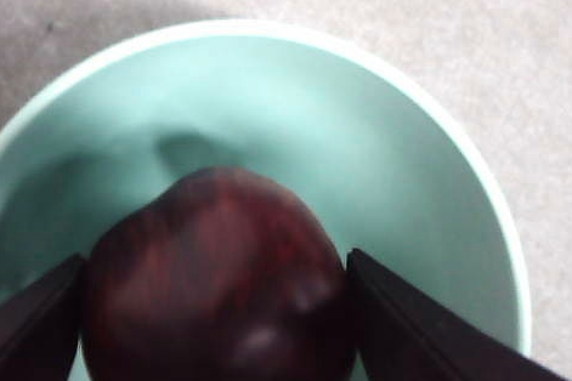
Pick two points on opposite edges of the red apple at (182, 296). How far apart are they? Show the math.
True span ≈ 5.1 cm
Edges: (84, 296), (346, 296)
Span in pixels = 346 − 84 = 262 px
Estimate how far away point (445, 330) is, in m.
0.086
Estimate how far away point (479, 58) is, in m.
0.183
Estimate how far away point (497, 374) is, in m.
0.075
